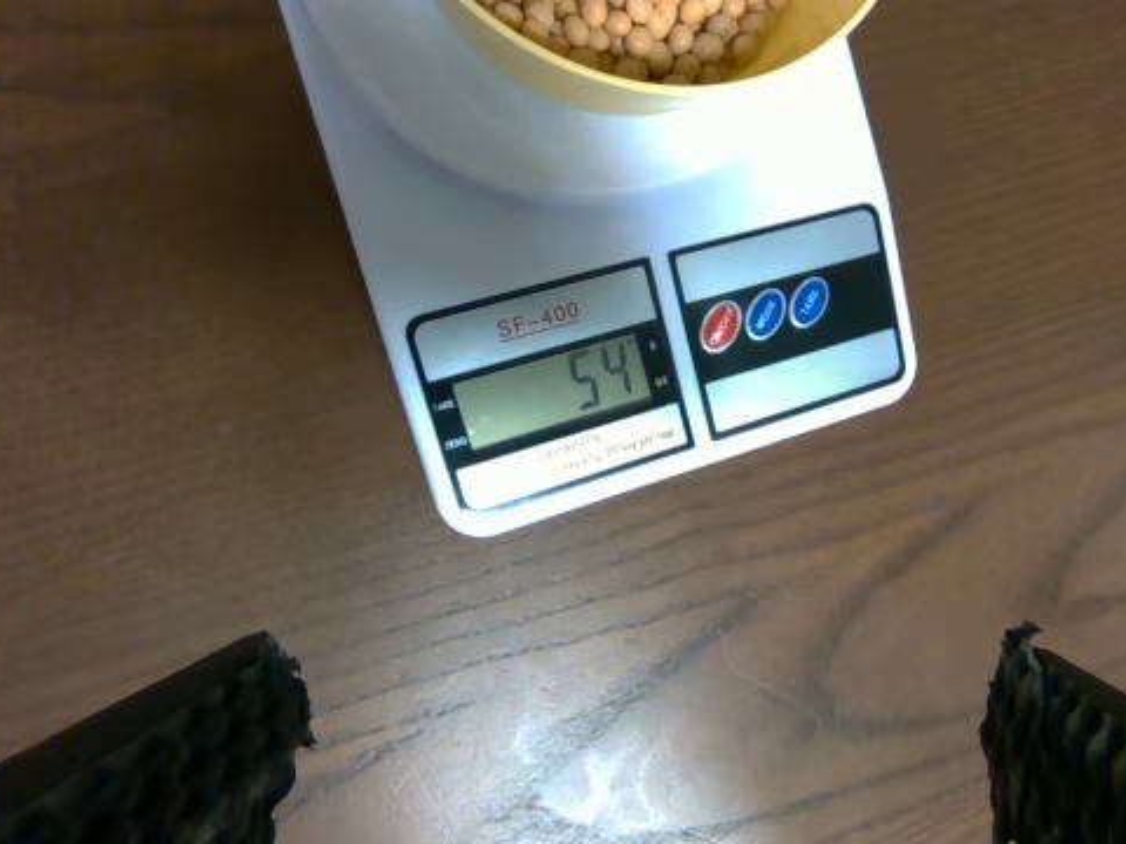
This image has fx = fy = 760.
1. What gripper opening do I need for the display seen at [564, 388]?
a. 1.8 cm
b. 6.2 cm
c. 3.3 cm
a
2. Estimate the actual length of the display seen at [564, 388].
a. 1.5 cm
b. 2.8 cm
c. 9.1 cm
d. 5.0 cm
d
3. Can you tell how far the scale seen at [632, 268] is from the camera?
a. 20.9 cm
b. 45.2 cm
a
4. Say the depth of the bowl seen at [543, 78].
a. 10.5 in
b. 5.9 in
b
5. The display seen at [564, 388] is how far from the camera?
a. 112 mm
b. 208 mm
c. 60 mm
b
